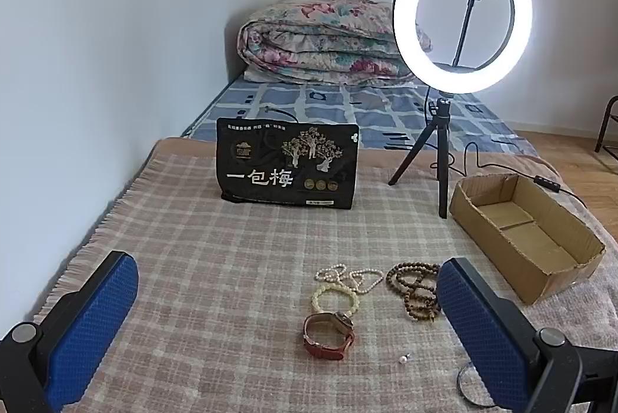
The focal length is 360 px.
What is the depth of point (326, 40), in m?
1.318
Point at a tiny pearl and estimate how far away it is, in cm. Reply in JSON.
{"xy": [403, 358], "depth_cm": 34.0}
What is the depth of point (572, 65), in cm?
162.4
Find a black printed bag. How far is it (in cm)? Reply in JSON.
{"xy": [287, 165], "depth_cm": 60.6}
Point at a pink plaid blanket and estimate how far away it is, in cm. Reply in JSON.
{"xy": [195, 372], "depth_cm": 33.3}
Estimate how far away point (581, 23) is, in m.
1.499
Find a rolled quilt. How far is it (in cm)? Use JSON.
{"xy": [318, 42], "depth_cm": 132.5}
